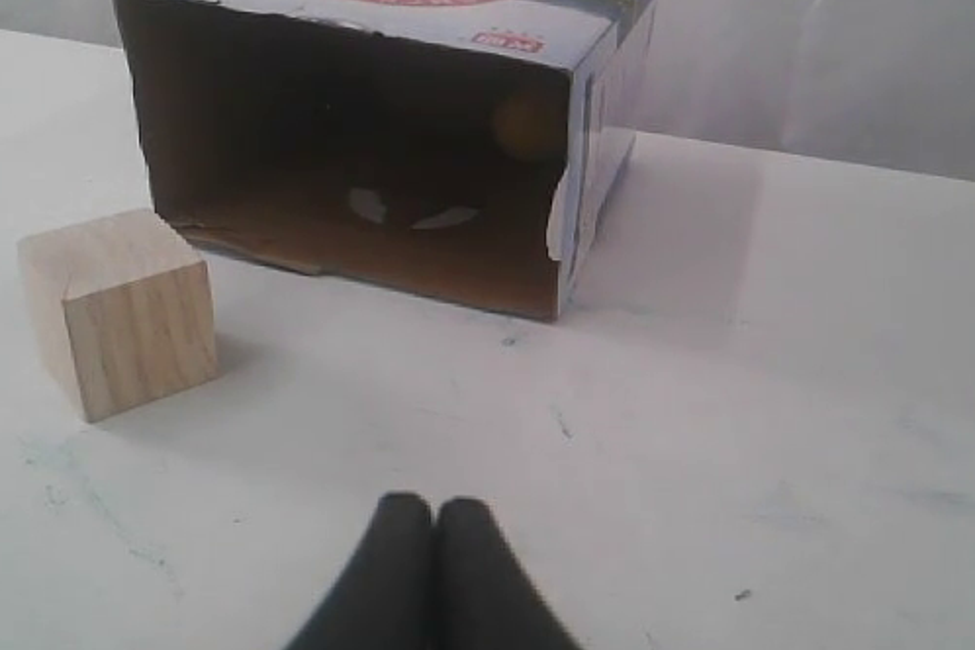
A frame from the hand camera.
The lateral shift required before the jaws line up with the cube at pixel (116, 286) is 12.1 centimetres to the left.
